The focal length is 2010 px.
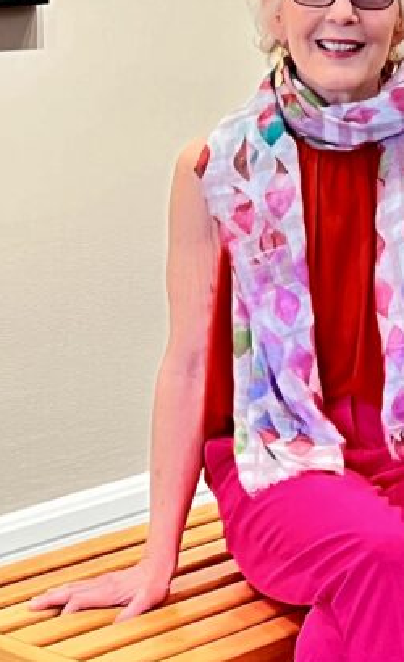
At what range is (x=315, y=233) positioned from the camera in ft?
8.98

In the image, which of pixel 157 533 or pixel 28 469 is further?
pixel 28 469

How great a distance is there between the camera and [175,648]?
256 centimetres

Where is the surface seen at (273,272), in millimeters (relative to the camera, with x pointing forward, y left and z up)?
(2694, -97, 79)

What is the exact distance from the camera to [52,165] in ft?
13.4

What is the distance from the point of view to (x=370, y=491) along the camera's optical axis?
268 cm

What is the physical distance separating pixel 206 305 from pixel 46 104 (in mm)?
1378

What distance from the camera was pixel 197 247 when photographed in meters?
2.76

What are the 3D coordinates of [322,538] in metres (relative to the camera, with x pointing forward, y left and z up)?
(2.54, -0.15, -0.26)

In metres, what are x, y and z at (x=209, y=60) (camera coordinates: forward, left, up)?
(4.37, -0.02, 0.59)

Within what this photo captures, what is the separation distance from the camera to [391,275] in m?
2.70

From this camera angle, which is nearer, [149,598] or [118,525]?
[149,598]

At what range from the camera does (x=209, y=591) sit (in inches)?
110

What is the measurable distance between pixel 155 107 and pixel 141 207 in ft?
0.70

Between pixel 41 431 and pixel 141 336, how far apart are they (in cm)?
33

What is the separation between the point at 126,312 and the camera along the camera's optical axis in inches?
169

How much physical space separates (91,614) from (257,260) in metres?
0.53

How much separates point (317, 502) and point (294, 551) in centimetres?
7

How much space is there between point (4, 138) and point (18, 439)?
0.62m

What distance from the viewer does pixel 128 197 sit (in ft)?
13.9

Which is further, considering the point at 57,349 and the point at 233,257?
the point at 57,349
